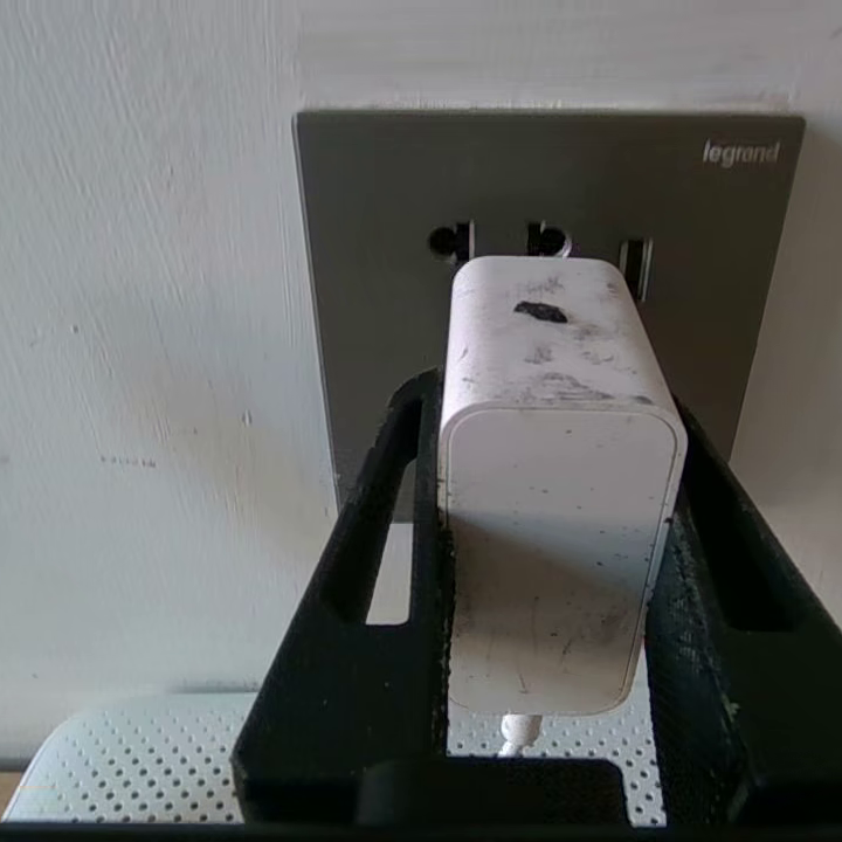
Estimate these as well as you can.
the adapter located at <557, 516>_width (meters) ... 0.030
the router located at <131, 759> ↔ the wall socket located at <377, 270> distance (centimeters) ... 15.1
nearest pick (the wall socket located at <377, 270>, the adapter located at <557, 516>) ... adapter
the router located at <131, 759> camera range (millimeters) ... 207
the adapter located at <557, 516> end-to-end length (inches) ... 2.9
